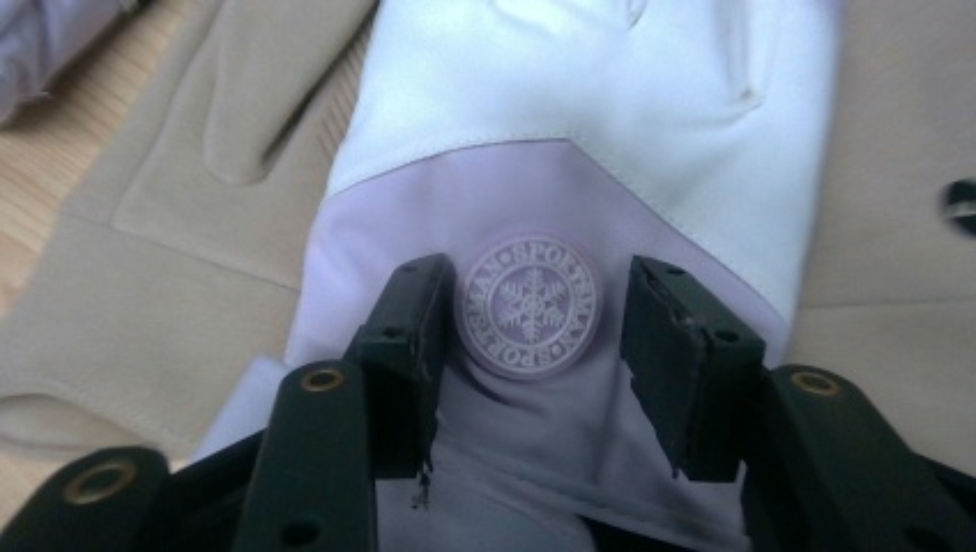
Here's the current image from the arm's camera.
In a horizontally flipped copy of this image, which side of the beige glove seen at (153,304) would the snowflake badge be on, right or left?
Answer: Left
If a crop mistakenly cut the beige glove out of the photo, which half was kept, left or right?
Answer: Right
